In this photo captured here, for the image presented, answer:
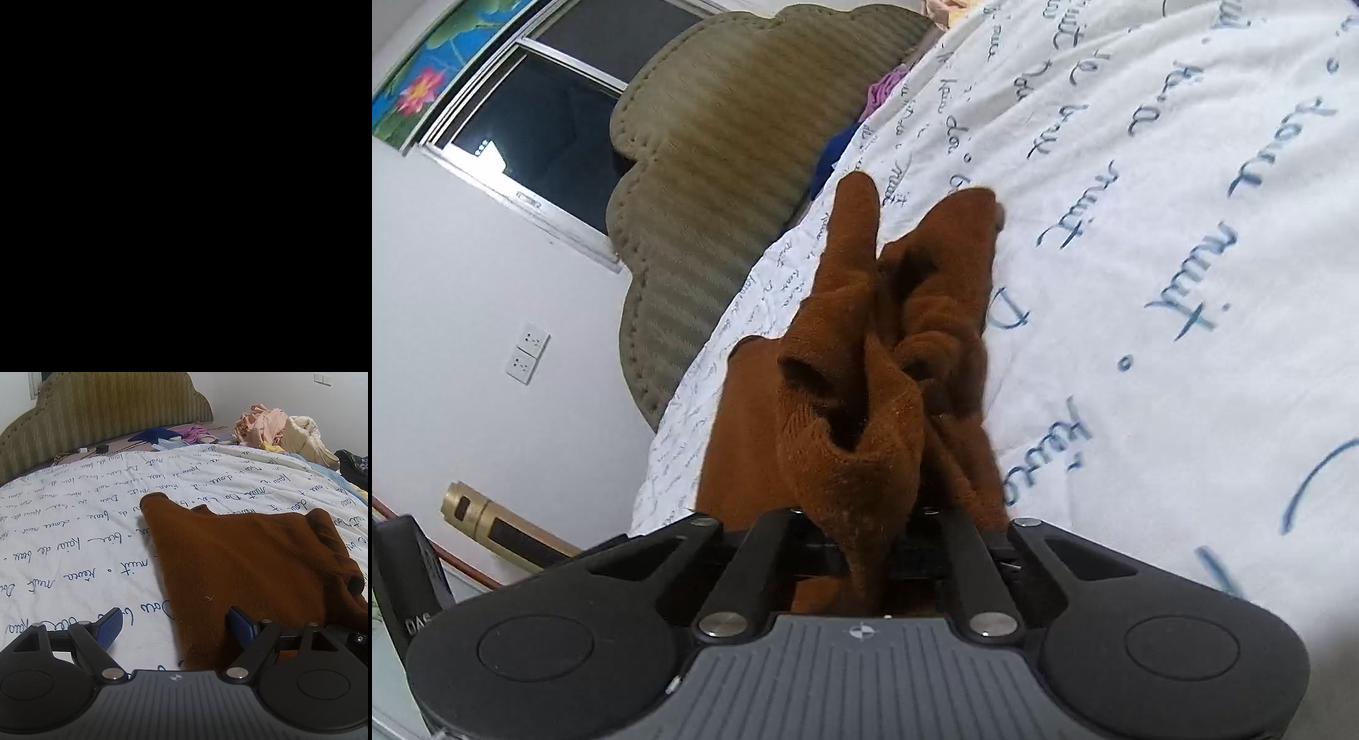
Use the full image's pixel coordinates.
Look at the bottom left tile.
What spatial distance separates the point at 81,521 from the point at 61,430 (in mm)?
943

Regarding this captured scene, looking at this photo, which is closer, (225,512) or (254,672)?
(254,672)

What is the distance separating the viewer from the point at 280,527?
0.25m

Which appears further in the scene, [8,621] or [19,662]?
[8,621]

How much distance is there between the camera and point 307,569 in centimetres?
18.2

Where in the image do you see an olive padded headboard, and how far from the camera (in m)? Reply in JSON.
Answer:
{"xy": [99, 419], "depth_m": 0.992}

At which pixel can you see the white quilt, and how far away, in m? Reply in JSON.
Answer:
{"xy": [65, 530], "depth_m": 0.292}

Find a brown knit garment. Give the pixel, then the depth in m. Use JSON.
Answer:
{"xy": [249, 564], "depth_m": 0.207}

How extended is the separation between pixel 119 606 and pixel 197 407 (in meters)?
2.06

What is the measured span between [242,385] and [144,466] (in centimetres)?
193.9

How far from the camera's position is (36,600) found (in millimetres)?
196

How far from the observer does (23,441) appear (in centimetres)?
69.3

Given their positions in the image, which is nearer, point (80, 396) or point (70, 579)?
point (70, 579)

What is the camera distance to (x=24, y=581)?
214 millimetres

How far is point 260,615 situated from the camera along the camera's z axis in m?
0.16

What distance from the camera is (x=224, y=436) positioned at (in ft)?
3.86

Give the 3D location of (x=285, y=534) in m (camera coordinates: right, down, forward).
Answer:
(0.125, -0.027, 0.238)

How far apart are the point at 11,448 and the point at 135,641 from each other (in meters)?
1.09

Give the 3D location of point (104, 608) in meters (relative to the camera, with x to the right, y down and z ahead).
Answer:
(-0.079, 0.052, 0.196)

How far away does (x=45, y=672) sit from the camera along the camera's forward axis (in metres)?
0.05
